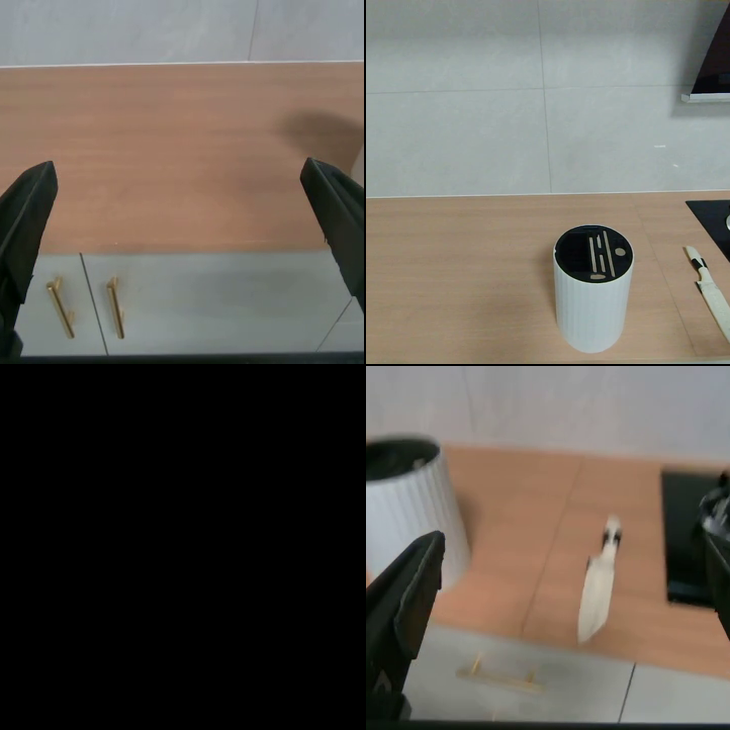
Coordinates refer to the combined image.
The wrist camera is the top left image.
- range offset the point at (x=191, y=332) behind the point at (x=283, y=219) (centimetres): 15.7
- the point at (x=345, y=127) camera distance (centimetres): 63.0
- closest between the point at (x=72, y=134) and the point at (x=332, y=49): point at (x=72, y=134)
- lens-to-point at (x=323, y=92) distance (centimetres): 75.6
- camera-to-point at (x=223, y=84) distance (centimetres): 77.5
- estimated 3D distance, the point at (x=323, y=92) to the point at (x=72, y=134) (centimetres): 55.7
